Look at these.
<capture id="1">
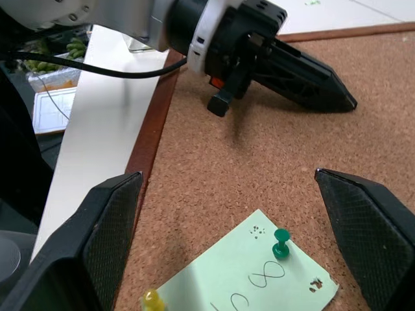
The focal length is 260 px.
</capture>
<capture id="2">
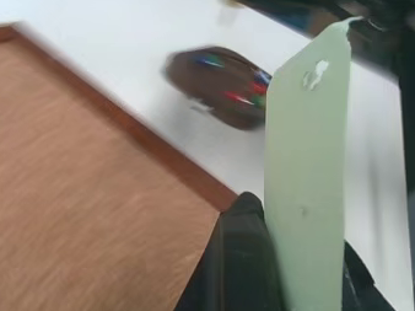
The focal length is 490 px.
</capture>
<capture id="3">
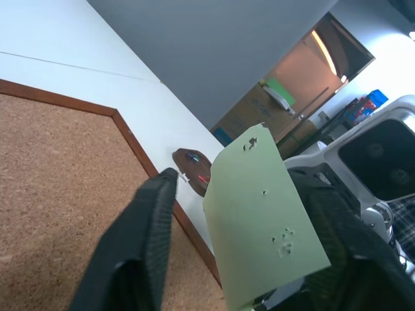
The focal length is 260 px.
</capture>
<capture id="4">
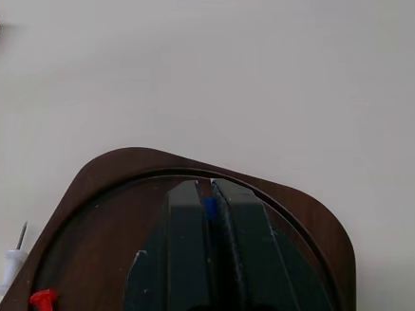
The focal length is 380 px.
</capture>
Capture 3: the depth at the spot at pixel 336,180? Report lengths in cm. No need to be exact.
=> 16
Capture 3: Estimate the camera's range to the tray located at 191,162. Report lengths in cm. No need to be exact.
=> 39
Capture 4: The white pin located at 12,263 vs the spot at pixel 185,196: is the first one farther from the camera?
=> yes
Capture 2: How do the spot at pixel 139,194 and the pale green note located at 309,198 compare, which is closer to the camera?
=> pale green note located at 309,198
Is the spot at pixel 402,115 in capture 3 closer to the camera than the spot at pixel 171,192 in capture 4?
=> no
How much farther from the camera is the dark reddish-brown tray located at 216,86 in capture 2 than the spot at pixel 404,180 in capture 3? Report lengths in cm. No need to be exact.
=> 21
